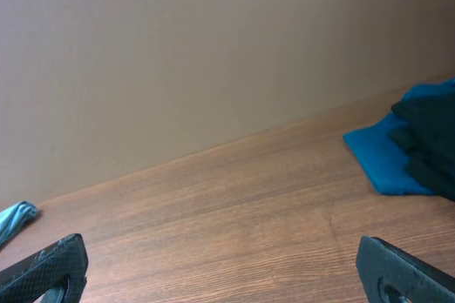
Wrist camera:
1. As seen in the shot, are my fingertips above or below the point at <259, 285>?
above
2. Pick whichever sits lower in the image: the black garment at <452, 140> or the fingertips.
the fingertips
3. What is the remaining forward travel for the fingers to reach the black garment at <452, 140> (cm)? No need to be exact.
21
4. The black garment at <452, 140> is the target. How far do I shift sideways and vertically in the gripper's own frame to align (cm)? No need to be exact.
right by 25, down by 5
